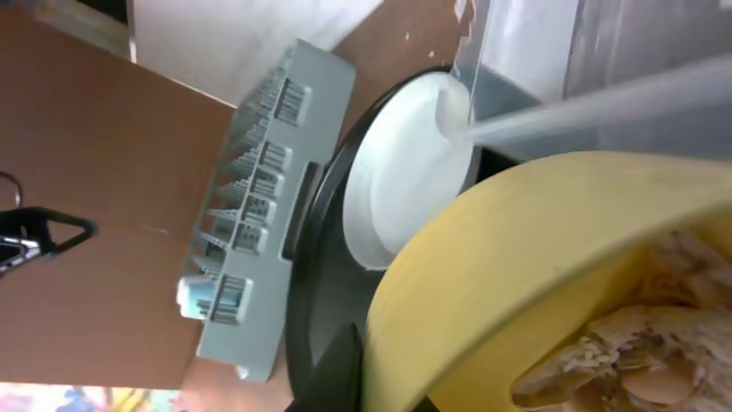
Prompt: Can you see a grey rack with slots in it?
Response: Yes, there is a grey slotted rack on the left side of the view.

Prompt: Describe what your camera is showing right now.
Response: A curved yellow object with something pale and crumpled inside it fills the lower right, close to the camera. Behind it are a round white item on a dark round surface, a grey slotted rack and some clear plastic. A plain brown surface takes up much of the left side.

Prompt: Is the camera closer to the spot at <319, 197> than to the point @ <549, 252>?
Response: no

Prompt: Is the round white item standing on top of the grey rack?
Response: No, it's beside it.

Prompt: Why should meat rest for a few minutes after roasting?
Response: So it keeps more of its juices when cut.

